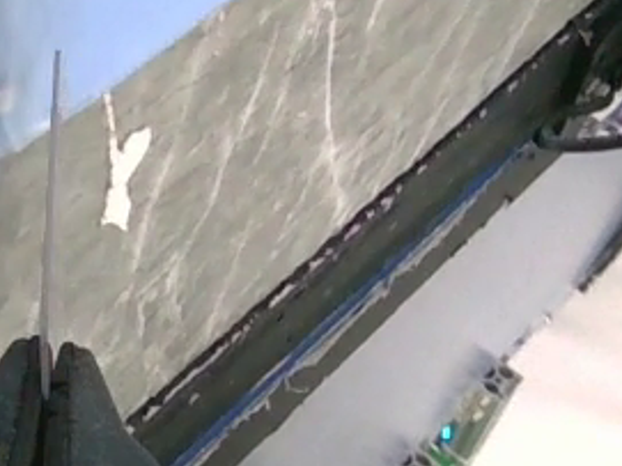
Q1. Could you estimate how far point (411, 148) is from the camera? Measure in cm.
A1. 40 cm.

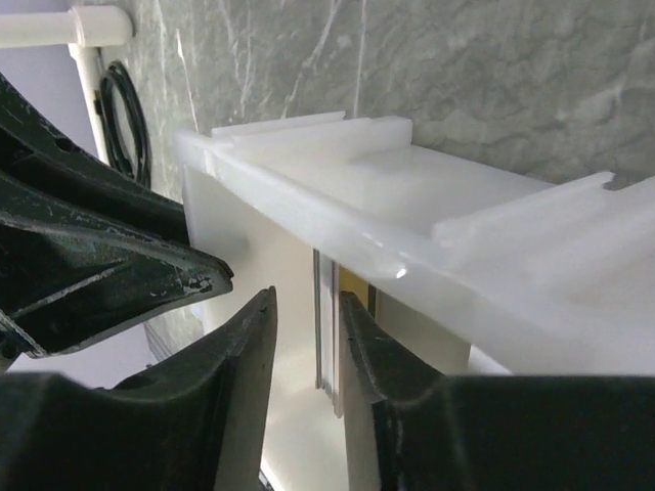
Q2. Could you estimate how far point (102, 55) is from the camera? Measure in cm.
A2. 55 cm.

